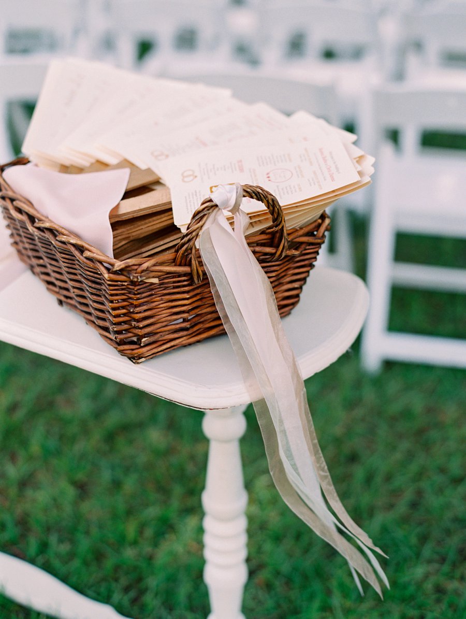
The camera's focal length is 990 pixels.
- the woven basket handle located at [209, 207] measured width: 12.6 cm
- the silk ribbon streamer located at [276, 385] real-world length: 49.0 cm
- 3D distance between the silk ribbon streamer located at [276, 385] and the woven basket handle located at [209, 207]: 22.0 cm
